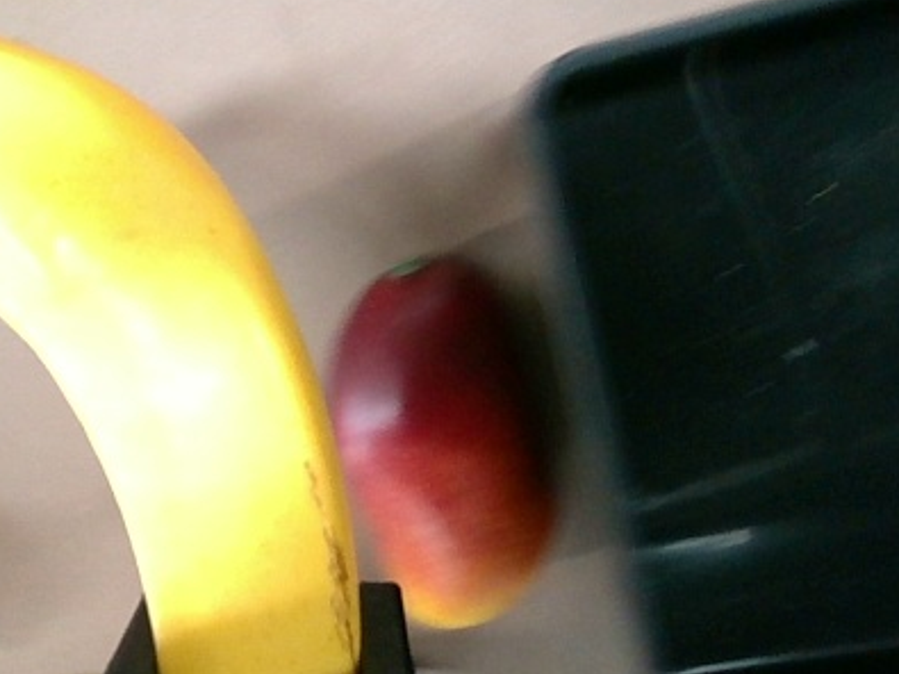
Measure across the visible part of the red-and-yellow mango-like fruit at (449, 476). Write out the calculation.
Physical span ≈ 11.3 cm
Opposite edges: (399, 267), (484, 621)
Span in pixels = sqrt((484 - 399)^2 + (621 - 267)^2) = 364 px
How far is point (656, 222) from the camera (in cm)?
27.3
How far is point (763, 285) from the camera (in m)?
0.28
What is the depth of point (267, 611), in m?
0.13
